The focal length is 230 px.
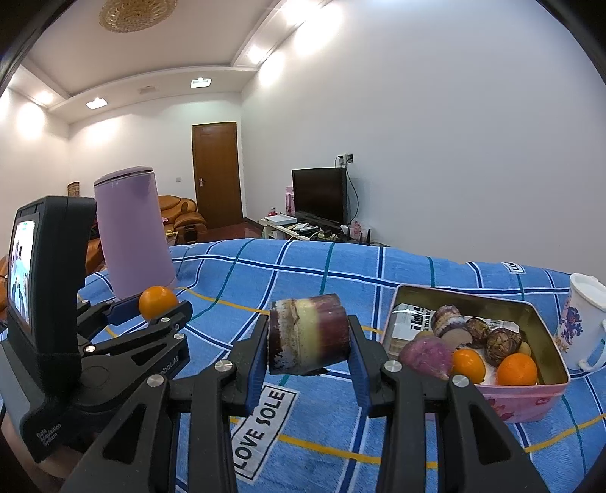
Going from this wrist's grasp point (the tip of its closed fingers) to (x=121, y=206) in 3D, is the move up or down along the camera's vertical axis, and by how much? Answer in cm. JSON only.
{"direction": "up", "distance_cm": 12.4}

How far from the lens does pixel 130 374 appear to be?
0.260ft

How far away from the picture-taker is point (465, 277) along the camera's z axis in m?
0.276

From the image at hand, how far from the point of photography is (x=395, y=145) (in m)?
1.314

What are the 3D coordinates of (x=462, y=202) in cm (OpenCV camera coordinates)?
(85.3, -32.2, 103.2)

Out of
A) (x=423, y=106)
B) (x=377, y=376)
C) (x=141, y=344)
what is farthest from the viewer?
(x=423, y=106)

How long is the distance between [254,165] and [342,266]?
3695 millimetres

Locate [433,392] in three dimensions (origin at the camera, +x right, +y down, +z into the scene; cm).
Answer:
(4.3, 4.5, 6.2)

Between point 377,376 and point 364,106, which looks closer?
point 377,376

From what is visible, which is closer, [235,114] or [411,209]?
[411,209]

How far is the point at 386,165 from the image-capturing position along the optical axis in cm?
142.6

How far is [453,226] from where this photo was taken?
43.89 inches

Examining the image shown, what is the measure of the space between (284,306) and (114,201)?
1.160 ft

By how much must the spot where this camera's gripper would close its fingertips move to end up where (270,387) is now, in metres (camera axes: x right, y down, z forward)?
(-0.033, 0.080, 0.063)

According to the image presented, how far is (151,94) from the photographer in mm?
2664

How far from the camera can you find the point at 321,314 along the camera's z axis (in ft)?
0.330

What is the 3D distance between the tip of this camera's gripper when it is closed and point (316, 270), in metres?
0.220

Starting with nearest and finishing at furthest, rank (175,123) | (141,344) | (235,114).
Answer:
(141,344), (175,123), (235,114)

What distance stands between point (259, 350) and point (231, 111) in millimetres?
4848

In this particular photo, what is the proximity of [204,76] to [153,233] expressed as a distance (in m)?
4.014

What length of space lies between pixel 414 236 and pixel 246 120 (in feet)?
11.878

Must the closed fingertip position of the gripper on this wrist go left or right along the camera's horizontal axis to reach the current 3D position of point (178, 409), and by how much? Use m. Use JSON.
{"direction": "left", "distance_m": 0.045}

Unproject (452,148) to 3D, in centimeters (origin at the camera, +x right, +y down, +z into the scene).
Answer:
(80.7, -62.4, 98.6)

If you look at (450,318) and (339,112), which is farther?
(339,112)

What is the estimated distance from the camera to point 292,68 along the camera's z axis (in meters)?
2.017

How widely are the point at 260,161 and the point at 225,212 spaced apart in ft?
4.596

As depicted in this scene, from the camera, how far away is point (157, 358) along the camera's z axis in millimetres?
98
